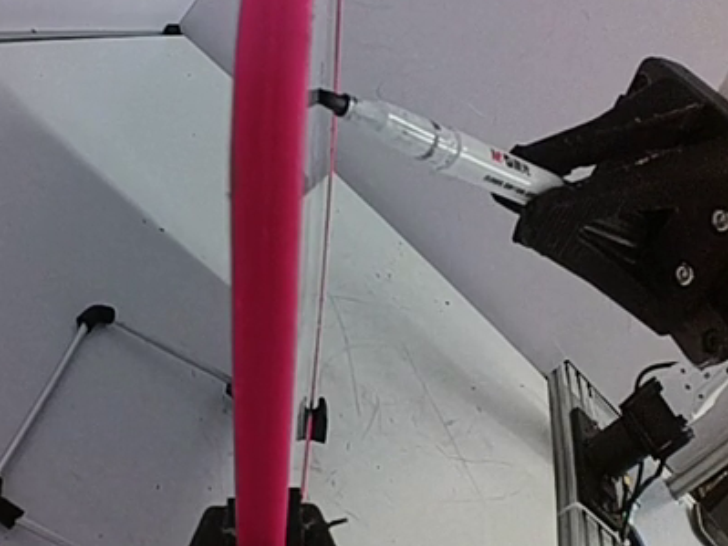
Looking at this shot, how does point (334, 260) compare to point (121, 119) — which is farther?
point (334, 260)

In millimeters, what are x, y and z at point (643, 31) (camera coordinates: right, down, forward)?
(364, -291, 697)

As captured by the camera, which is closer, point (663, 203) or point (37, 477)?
point (663, 203)

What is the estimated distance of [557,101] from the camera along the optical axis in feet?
2.47

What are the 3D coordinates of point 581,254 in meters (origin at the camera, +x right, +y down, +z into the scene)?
(0.059, -0.004, 0.161)

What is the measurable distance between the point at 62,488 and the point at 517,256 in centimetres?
68.4

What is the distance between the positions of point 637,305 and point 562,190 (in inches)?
2.09

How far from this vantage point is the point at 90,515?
10.32 inches

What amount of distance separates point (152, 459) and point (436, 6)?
0.65 metres

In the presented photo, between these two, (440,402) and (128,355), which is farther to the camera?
(440,402)

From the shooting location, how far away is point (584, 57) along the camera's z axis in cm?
72.6

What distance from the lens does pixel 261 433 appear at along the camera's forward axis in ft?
0.21

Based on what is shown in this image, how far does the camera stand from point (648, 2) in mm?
682

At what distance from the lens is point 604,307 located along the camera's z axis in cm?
83.4

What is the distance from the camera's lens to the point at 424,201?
833mm

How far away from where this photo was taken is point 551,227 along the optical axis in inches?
6.03

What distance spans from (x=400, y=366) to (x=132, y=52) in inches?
18.09

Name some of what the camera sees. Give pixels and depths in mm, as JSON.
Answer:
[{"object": "marker", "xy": [436, 143], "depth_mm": 127}, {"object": "whiteboard", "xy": [267, 147], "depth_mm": 52}]
